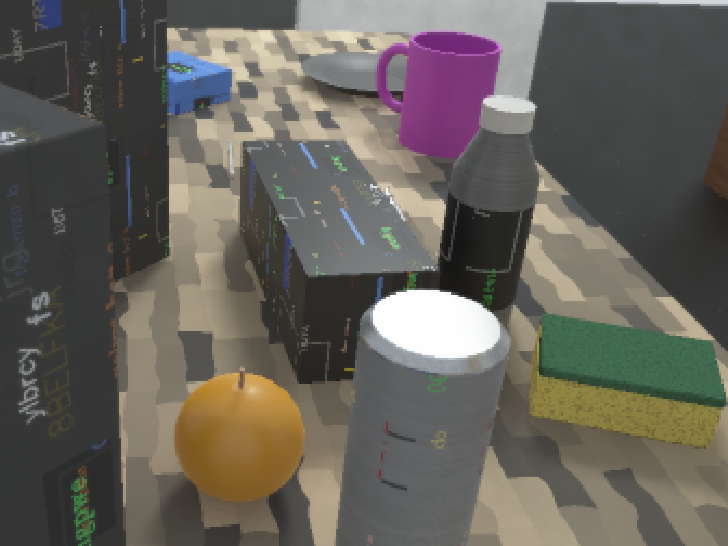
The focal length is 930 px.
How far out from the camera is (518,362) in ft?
1.85

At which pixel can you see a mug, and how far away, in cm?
(440,89), 83.5 cm

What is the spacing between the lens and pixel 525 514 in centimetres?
44.4

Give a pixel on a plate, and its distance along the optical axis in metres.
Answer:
(356, 72), 1.067 metres

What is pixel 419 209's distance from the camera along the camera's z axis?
754 mm

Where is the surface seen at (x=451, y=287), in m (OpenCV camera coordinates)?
(0.054, 0.010, 0.584)

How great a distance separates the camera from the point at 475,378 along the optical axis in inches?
12.32

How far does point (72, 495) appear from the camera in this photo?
33.4 cm

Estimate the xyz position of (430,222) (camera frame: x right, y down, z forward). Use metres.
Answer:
(0.050, -0.038, 0.734)

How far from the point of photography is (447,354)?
0.31 metres

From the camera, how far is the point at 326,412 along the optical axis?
499 millimetres

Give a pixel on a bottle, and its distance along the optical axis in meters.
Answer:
[490, 209], 0.553 meters

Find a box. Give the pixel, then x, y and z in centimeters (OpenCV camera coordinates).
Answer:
(323,248), at (-2.3, -1.3, 52.0)

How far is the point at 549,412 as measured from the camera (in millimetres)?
512
